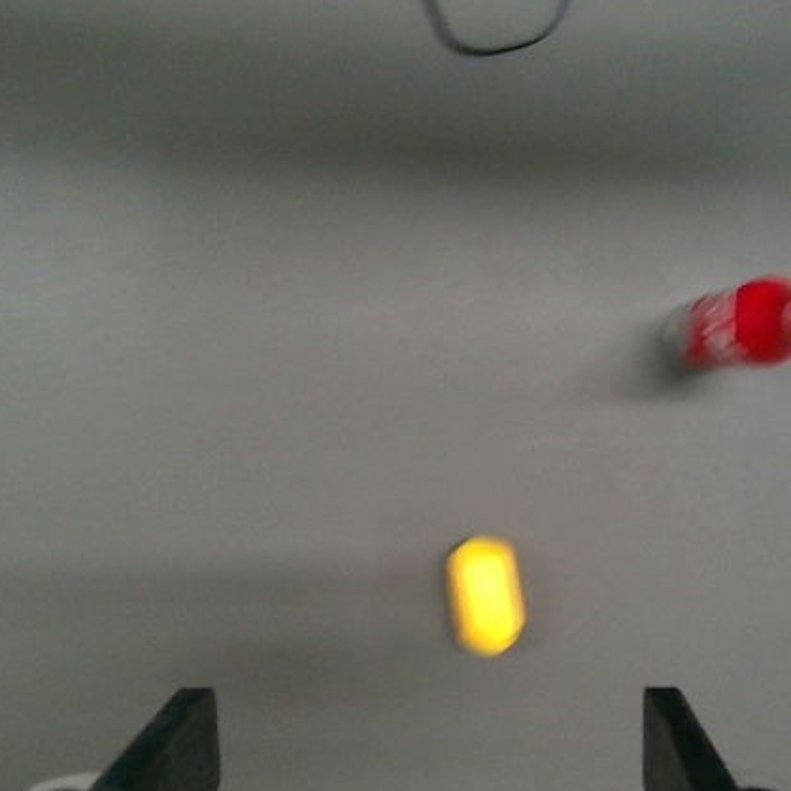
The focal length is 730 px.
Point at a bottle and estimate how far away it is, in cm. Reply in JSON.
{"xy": [771, 318], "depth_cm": 38.2}
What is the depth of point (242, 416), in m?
0.52
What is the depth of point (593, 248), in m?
0.52
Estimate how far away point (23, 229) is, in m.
0.50
